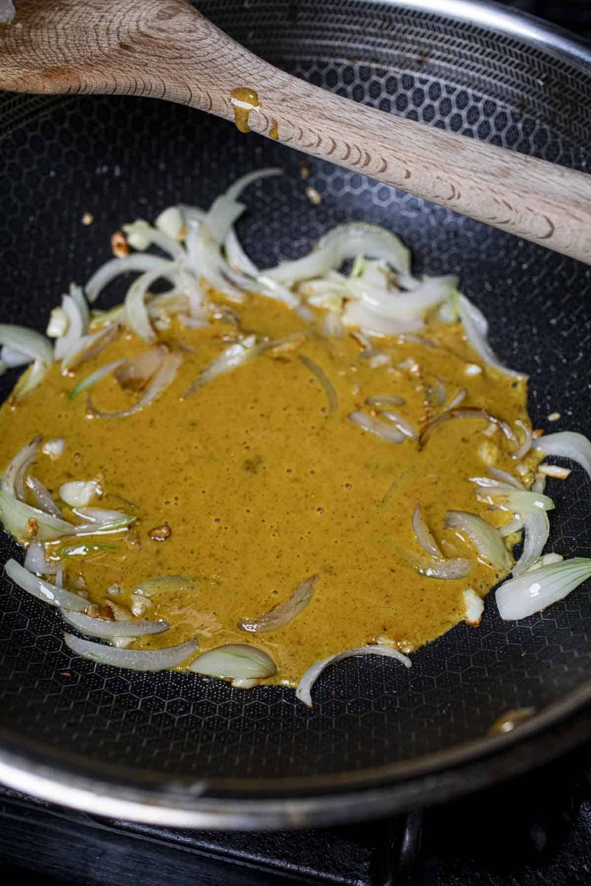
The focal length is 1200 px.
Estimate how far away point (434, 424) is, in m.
0.438
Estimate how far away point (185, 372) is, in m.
0.455
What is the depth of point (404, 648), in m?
0.392
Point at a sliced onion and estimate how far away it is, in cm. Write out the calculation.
Location: (344, 250)
Opposite edges: (265, 271), (400, 241)
Size in pixels = √((400 - 265)² + (271 - 241)²) = 138 px
True size ≈ 5.5 cm
Depth = focal length · true size / size in pixels = 1200 · 5.5 / 138 = 47.8 cm
